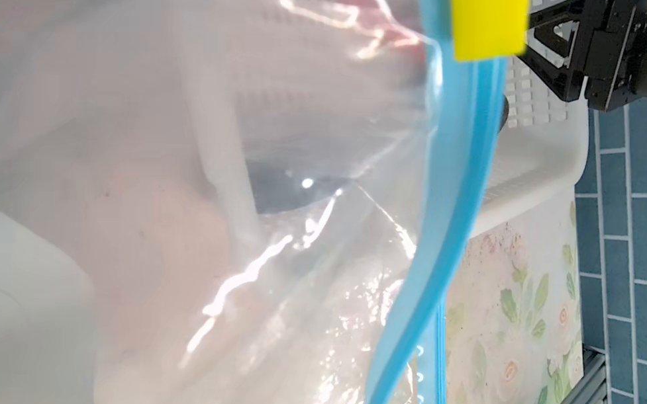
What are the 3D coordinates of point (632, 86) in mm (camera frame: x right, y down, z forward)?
(198, -68, 274)

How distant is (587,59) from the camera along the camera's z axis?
271mm

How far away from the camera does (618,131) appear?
629mm

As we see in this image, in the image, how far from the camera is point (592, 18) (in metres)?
0.265

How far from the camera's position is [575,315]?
0.636 m

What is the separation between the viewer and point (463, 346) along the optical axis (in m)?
0.452

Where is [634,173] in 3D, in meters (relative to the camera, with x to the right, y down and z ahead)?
(0.459, -0.037, 0.625)

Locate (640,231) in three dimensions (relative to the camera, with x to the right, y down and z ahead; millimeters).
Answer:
(477, 43, 631)

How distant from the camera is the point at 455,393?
1.457 ft

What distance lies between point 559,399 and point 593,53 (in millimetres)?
517

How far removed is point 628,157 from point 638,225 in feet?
0.315

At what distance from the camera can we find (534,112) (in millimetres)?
383

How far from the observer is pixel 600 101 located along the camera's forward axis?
0.273 meters

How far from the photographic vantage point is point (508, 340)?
51.1 centimetres
